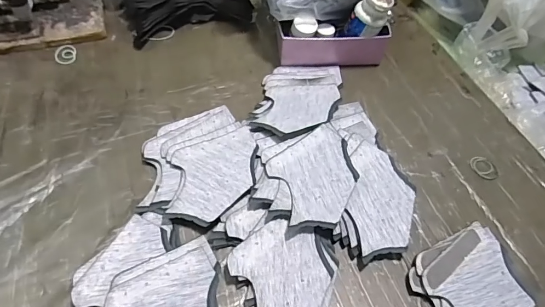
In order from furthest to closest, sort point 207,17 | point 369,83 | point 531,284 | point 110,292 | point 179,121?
point 207,17 → point 369,83 → point 179,121 → point 531,284 → point 110,292

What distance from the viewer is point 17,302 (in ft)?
1.251

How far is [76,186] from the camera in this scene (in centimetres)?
46.1

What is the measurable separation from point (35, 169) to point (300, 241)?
0.333m

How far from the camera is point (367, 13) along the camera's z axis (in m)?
0.538

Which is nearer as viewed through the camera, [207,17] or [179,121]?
[179,121]

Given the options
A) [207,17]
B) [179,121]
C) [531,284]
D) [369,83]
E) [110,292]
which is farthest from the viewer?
[207,17]

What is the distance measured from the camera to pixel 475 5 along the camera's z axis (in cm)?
68.9

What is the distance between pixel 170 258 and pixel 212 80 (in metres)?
0.277

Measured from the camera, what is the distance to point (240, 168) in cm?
46.9

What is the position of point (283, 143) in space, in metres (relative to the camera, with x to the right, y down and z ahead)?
(0.013, -0.013, 0.493)

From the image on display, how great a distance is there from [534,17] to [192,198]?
1.893ft

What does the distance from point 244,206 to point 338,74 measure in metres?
0.270

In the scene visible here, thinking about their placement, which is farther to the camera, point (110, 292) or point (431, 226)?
point (431, 226)

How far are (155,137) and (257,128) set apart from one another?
0.134 metres

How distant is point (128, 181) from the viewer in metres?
0.471

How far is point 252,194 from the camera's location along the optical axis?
44.7 cm

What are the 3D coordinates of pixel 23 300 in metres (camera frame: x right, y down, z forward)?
(-0.249, 0.145, 0.384)

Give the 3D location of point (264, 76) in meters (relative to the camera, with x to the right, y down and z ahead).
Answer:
(-0.013, -0.120, 0.587)

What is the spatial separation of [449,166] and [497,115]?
12.5 cm

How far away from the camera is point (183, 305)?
385mm

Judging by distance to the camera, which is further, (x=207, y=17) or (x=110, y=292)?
(x=207, y=17)

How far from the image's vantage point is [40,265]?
15.91 inches
